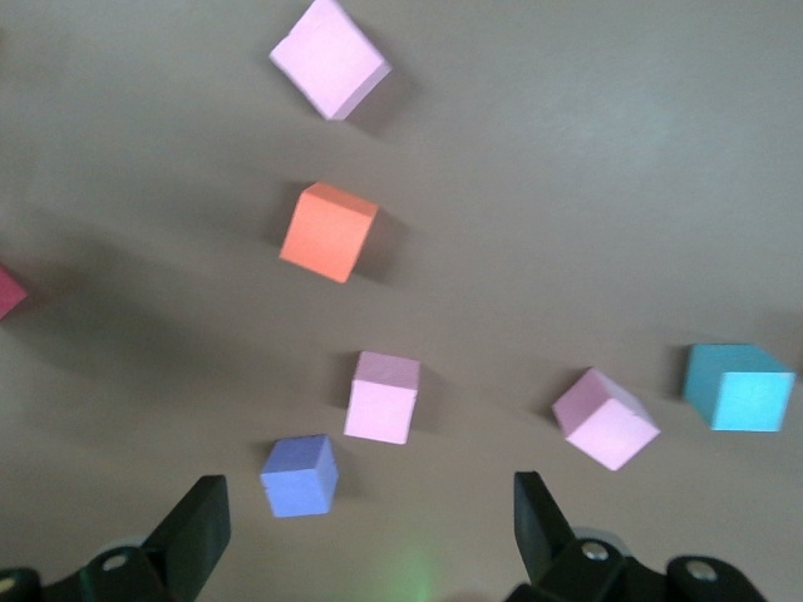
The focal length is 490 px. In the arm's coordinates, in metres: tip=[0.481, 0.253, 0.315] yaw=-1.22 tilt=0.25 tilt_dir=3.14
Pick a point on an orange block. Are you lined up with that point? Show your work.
Orange block: pixel (329, 231)
Spot straight below the gripper: (418, 251)
Offset right in the image ≈ -0.071 m
Offset up in the image ≈ 0.031 m
Image right, in the arm's axes = (cos(yaw), sin(yaw)) = (cos(-1.22), sin(-1.22)) = (0.344, -0.939)
Image up, in the arm's axes = (-sin(yaw), cos(yaw)) = (0.939, 0.344)
Move = offset right · image right + offset up · image up = -0.071 · (0.344, -0.939) + 0.031 · (0.939, 0.344) = (0.005, 0.077) m
Target = tip + move = (0.481, 0.253) + (0.005, 0.077) = (0.486, 0.330) m
Distance to move = √(0.005² + 0.077²) = 0.077 m
Lined up (within 0.02 m)? 0.077 ≥ 0.02, so no
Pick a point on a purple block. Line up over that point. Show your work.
Purple block: pixel (303, 477)
Spot straight below the gripper: (418, 251)
Offset right in the image ≈ -0.113 m
Offset up in the image ≈ -0.219 m
Image right, in the arm's axes = (cos(yaw), sin(yaw)) = (cos(-1.22), sin(-1.22)) = (0.344, -0.939)
Image up, in the arm's axes = (-sin(yaw), cos(yaw)) = (0.939, 0.344)
Move = offset right · image right + offset up · image up = -0.113 · (0.344, -0.939) + (-0.219) · (0.939, 0.344) = (-0.245, 0.031) m
Target = tip + move = (0.481, 0.253) + (-0.245, 0.031) = (0.236, 0.284) m
Distance to move = √((-0.245)² + 0.031²) = 0.247 m
Lined up to begin with (within 0.02 m)? 0.247 ≥ 0.02, so no
